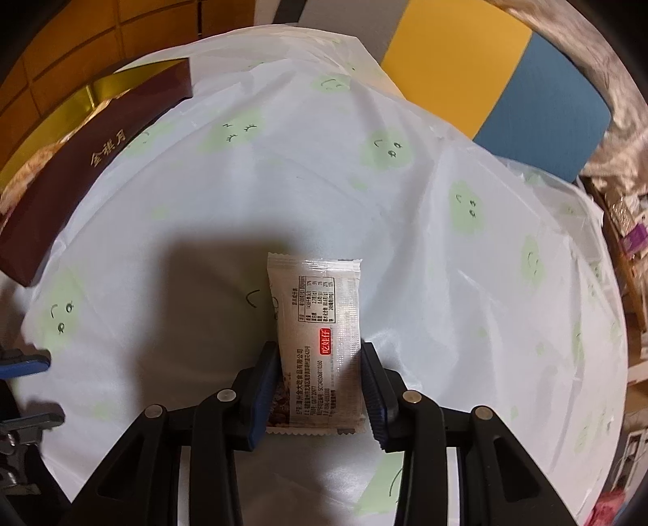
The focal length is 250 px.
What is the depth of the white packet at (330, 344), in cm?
11.6
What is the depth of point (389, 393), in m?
0.080
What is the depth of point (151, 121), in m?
0.165
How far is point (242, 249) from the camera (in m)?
0.134
